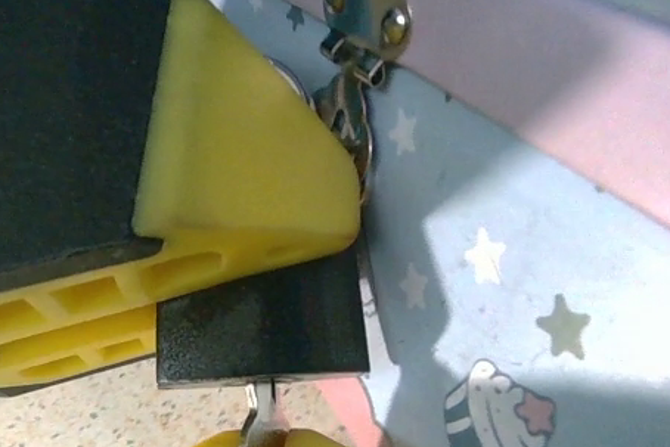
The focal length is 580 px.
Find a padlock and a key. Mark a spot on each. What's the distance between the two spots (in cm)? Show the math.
Padlock: at (260, 322), depth ≈ 8.6 cm
Key: at (260, 413), depth ≈ 8.8 cm
Difference in the image plane ≈ 1.4 cm
Depth difference = 8.8 − 8.6 = 0.2 cm
Distance = √(difference in the image plane² + depth difference²) = √(1.4² + 0.2²) = 1.4 cm
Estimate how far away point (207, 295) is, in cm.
8.6
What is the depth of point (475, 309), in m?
0.076
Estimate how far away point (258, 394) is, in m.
0.089
